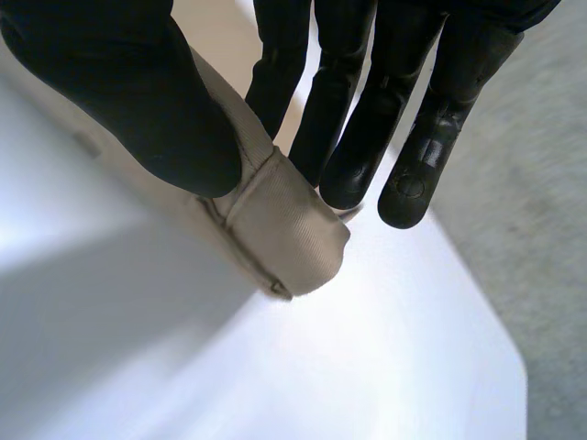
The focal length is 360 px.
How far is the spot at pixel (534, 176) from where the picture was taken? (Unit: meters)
The depth is 0.599 m.
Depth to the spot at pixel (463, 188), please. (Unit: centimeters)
It's roughly 66.4 cm from the lens.
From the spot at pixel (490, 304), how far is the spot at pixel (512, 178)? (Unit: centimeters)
I get 24.5 cm.
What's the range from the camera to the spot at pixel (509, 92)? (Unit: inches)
About 23.2 in from the camera.
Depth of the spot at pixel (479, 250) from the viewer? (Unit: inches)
About 26.6 in from the camera.
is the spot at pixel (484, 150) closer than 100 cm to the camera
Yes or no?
Yes
